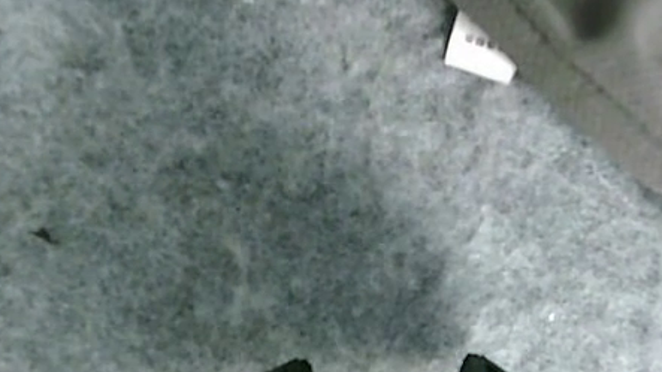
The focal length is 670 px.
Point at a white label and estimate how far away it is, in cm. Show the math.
Location: (481, 48)
Edges: (448, 36), (509, 56)
Apparent size = sqrt((509 - 448)^2 + (56 - 36)^2) = 64 px
Actual size: about 1.3 cm
Distance from the camera = focal length * actual size / apparent size = 670 * 1.3 / 64 = 13.6 cm
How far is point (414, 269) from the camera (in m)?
0.14
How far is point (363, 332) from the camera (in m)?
0.14
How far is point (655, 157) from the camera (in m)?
0.14
